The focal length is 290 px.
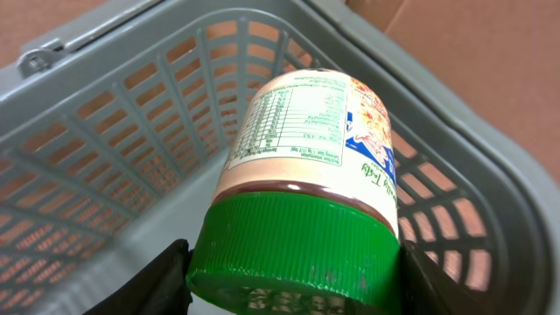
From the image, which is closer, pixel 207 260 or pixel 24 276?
pixel 207 260

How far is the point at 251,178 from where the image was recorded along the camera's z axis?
8.9 cm

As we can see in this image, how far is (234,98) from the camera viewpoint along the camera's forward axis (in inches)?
12.18

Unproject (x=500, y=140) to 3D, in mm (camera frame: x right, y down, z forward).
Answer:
(130, -11, 167)

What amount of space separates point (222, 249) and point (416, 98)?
16.0 centimetres

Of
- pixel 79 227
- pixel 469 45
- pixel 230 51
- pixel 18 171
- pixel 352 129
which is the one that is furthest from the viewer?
pixel 469 45

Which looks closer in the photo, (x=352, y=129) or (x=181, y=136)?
(x=352, y=129)

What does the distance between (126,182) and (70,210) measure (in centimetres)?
5.1

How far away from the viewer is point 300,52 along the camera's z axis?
23.3cm

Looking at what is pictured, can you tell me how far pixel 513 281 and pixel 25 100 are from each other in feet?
0.966

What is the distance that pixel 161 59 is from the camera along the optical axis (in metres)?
0.210

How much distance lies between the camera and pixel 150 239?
366mm

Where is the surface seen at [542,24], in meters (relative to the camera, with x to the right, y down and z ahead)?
(0.300, -0.154, 0.323)

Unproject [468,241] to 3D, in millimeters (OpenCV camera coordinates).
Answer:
(129, 58, 194)

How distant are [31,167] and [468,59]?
0.517 meters

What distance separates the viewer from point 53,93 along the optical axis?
0.170 metres

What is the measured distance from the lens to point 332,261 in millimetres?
72

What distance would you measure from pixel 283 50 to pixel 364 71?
0.077 meters

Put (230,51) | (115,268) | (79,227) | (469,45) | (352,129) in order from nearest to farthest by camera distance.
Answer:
1. (352,129)
2. (230,51)
3. (79,227)
4. (115,268)
5. (469,45)

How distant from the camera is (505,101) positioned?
40.3 cm

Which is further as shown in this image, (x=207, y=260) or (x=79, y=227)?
(x=79, y=227)

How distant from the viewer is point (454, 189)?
0.195 m

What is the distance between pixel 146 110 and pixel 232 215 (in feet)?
0.622
